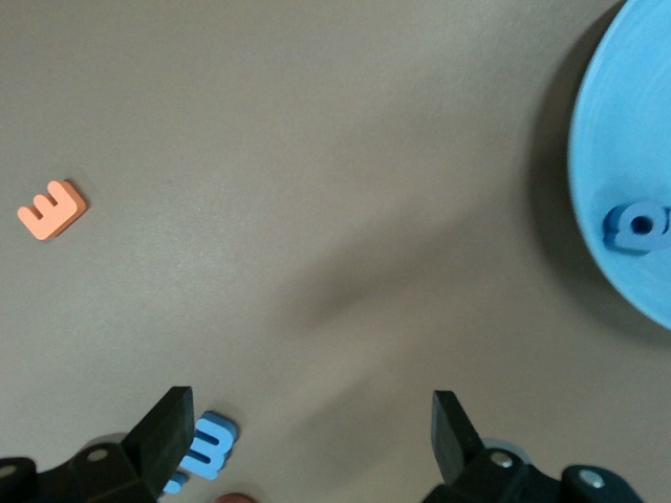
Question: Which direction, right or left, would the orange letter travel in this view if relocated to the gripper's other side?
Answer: right

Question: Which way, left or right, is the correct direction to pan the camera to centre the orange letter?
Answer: left

